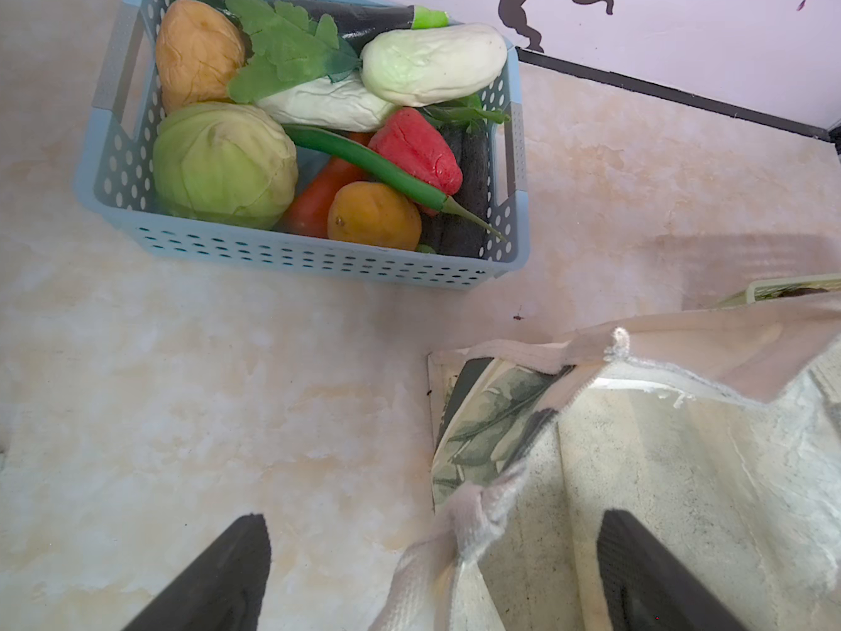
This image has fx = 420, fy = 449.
Which sideways nudge to the green cabbage is the risky one with the red pepper at (415, 149) nearby, right or left from the camera's view?
right
Suppose I flip the picture like a mirror. Where does the green cabbage land relative to the red pepper at (415, 149): right or left?
right
Taking x to grow rightward, would the offset dx = x_centre - x_object for the blue basket at (278, 253) be negative or positive?
positive
To lose sight of the blue basket at (278, 253) as quickly as possible by panning, which way should the camera go, left or right?
right
